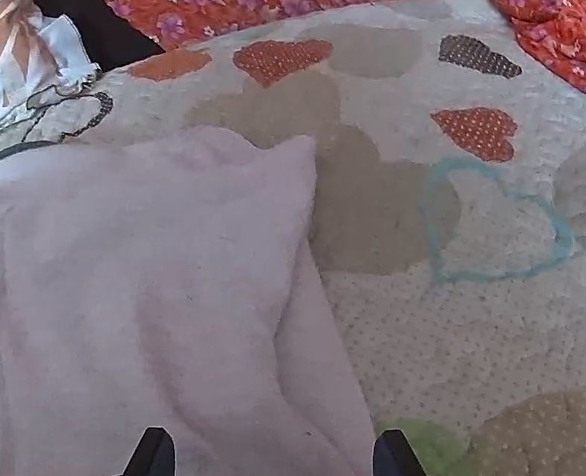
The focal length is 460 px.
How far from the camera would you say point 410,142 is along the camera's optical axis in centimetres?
28.1

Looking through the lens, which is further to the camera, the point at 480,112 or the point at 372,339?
the point at 480,112

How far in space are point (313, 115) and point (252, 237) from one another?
0.148m

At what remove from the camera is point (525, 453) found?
141 mm

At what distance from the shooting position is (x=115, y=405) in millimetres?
140

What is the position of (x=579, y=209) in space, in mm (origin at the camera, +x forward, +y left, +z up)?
(227, -165, 24)

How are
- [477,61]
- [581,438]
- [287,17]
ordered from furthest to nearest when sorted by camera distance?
[287,17], [477,61], [581,438]

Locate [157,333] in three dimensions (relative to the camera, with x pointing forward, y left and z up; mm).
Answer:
(158, 50, -34)

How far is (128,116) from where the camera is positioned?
0.352m

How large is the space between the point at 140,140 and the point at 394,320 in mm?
229

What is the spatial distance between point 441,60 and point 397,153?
0.133 m

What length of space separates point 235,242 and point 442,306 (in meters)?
0.096

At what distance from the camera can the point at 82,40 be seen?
0.454m

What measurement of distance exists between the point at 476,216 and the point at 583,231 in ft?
0.208

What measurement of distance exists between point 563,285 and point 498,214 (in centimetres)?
5.4

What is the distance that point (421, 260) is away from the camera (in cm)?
21.8

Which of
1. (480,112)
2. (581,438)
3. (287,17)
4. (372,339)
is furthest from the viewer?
(287,17)

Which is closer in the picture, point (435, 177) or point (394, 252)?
point (394, 252)

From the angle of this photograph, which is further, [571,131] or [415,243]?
[571,131]

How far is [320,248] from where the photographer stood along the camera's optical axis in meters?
0.230

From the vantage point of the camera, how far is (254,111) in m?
0.321

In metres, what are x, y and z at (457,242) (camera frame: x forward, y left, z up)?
(0.223, -0.084, 0.000)

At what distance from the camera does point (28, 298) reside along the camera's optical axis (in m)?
0.167
